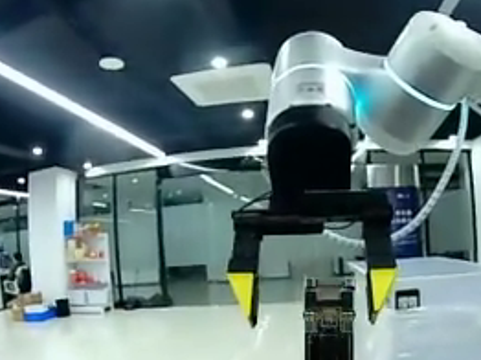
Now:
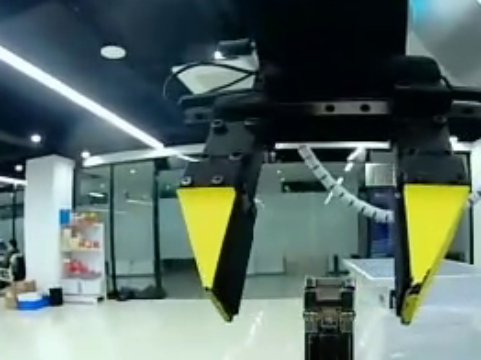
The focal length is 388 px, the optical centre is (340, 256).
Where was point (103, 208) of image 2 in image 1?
[107, 218]
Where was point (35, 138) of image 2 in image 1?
[37, 151]
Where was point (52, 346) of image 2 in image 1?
[60, 357]
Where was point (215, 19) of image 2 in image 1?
[213, 27]
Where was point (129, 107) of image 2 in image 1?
[129, 117]
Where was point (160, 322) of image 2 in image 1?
[167, 329]
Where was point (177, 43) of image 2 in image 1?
[175, 52]
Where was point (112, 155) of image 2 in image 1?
[114, 165]
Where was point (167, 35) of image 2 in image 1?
[166, 45]
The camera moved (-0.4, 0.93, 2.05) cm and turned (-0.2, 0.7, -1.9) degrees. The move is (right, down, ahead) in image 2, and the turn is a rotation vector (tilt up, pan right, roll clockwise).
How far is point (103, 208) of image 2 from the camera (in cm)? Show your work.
Match in image 1: (107, 218)
Lens distortion: too large to triangulate
Depth by eye ~ 522.7 cm
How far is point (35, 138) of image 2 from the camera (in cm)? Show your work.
Match in image 1: (37, 151)
Lens distortion: too large to triangulate
Depth by eye ~ 431.4 cm
